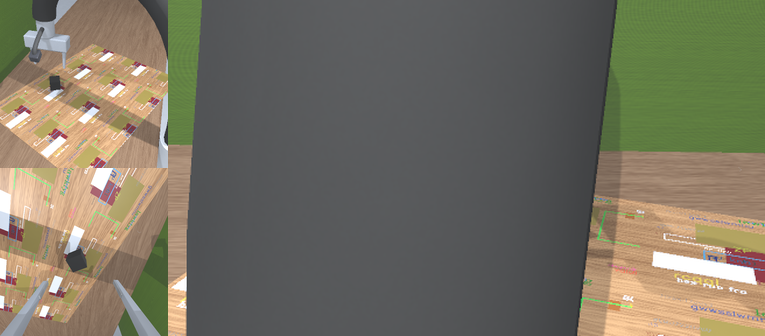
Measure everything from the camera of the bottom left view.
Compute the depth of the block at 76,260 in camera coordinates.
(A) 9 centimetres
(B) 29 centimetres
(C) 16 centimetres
(C)

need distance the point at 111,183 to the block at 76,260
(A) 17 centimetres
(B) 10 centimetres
(A)

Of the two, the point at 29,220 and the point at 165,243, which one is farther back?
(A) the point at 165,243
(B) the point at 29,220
(A)

